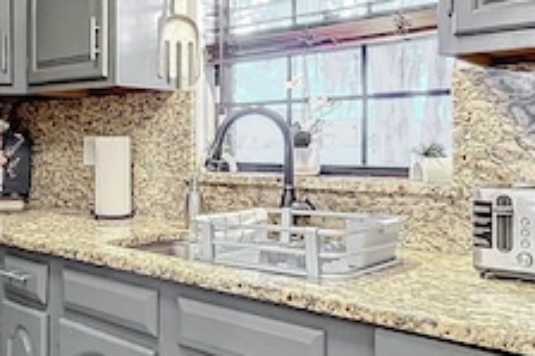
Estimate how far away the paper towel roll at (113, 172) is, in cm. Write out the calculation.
Edges: (113, 136), (113, 219)
Physical size ≈ 31.0 cm
Apparent size = 219 - 136 = 83 px
Focal length ≈ 680 px
Distance = focal length × physical size / apparent size = 680 × 31.0 / 83 = 254.0 cm
